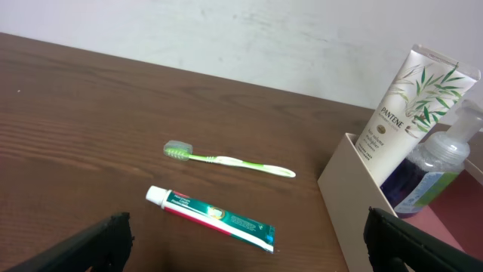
### how much do i slide the jaws over and up or down so they're lined up on the small white-capped toothpaste tube near [255, 233]
right by 13 millimetres; down by 133 millimetres

### Quick sanity check: is the slim green-and-white toothbrush closer than 100 millimetres to the end effector tips? True or false?
false

### Work out how far the small white-capped toothpaste tube near [255, 233] is from the camera's viewpoint.
258 millimetres

